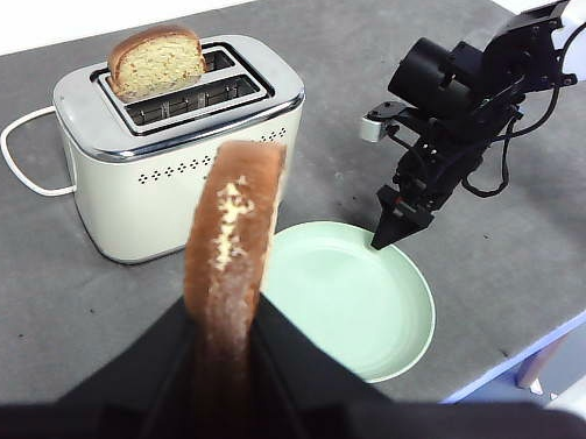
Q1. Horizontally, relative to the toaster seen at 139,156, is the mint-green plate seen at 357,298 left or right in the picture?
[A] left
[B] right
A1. [B] right

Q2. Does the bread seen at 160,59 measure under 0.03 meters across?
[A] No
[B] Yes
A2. [A] No

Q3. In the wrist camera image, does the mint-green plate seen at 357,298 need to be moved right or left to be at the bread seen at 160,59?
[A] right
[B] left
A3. [B] left

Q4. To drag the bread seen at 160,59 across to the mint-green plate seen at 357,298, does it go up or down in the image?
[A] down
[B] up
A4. [A] down

